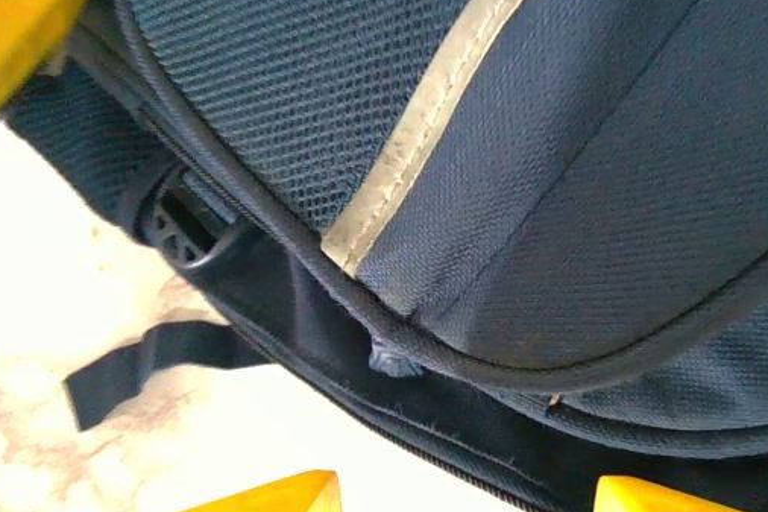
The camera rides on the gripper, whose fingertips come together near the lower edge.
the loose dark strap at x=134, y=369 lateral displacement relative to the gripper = Left 14cm.
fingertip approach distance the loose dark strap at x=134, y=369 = 13cm.
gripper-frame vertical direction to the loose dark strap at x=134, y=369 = Down.
